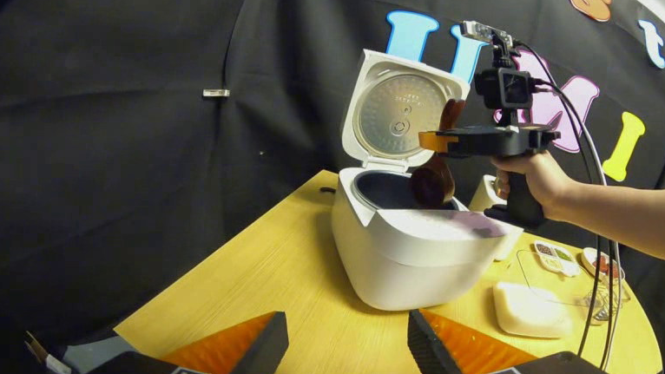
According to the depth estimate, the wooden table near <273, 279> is 42.4 centimeters from the camera.
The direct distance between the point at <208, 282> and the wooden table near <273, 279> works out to 10.6 centimeters.
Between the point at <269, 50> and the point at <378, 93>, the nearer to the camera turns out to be the point at <378, 93>.
